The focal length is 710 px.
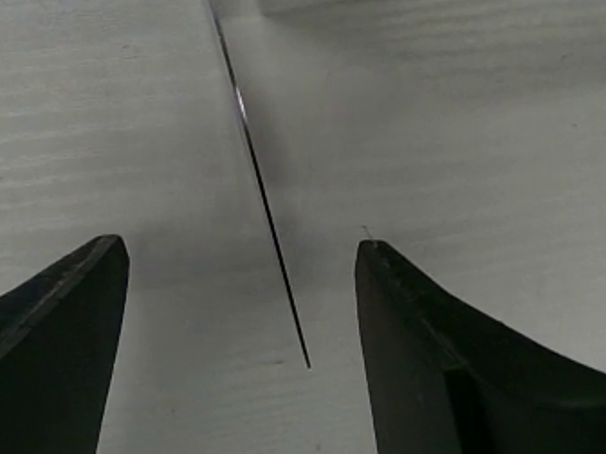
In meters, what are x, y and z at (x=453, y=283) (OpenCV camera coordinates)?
(0.037, 0.014, 0.180)

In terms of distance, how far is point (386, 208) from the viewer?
17.2cm

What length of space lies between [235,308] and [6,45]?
8.0 cm

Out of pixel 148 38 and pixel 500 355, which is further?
pixel 148 38

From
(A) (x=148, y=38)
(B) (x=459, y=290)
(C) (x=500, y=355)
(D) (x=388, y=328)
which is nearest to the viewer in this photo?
(C) (x=500, y=355)

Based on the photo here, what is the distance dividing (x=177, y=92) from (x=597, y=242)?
11.2cm

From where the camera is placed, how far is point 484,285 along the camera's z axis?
182 mm

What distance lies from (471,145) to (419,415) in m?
0.092

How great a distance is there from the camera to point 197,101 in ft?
0.515

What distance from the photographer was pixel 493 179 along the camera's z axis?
0.174 m

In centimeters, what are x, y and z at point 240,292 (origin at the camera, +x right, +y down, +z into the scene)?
(-1.5, 1.6, 17.1)

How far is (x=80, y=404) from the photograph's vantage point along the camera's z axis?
0.119 metres

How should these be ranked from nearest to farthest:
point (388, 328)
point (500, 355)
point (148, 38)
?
point (500, 355) < point (388, 328) < point (148, 38)

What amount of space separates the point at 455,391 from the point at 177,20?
4.20 inches

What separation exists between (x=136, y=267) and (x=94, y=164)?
0.026 meters

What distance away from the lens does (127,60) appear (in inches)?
5.98

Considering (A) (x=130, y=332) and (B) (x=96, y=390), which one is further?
(A) (x=130, y=332)

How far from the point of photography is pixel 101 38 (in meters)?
0.150

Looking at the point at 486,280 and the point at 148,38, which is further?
the point at 486,280

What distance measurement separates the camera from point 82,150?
156 millimetres

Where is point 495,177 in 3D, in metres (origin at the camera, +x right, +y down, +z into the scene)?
(0.047, -0.012, 0.174)

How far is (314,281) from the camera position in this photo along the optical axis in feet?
0.570
